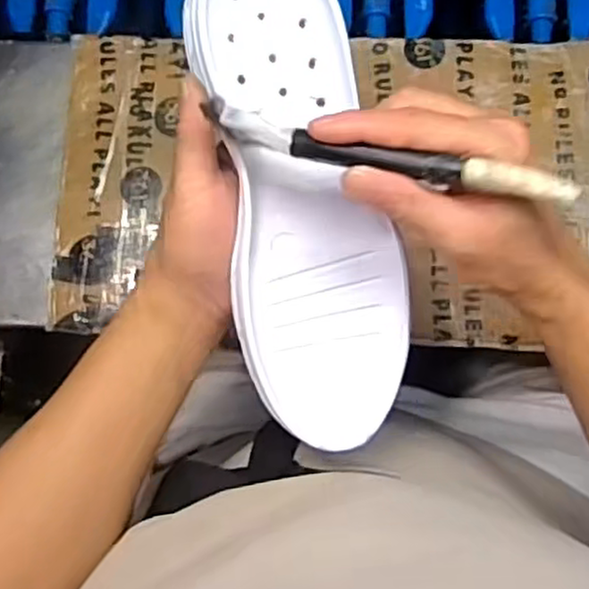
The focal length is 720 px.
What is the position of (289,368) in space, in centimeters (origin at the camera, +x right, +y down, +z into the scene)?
(-0.3, 4.1, 39.8)

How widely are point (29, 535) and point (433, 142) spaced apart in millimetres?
280

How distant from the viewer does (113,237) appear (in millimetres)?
570

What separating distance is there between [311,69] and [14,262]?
0.989ft

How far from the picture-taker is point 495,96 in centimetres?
55.9

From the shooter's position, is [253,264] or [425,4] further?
[425,4]

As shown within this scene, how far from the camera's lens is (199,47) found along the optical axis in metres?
0.382

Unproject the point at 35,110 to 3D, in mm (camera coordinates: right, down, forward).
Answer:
(-211, -150, 583)

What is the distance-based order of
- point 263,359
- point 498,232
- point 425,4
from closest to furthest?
point 498,232 < point 263,359 < point 425,4

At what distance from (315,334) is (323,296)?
0.022 meters

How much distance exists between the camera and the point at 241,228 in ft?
1.298

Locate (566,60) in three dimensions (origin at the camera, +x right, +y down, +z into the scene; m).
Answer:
(0.219, -0.188, 0.565)

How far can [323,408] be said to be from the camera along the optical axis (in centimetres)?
39.5

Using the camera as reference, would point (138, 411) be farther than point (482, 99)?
No

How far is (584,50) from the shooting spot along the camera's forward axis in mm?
564

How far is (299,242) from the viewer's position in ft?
1.319

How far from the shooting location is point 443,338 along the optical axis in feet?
1.796

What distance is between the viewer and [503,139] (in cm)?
31.8

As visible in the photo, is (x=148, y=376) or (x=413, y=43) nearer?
(x=148, y=376)

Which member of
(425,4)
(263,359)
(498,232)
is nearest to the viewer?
(498,232)

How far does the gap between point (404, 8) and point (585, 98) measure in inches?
6.90

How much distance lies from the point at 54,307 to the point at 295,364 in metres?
0.252
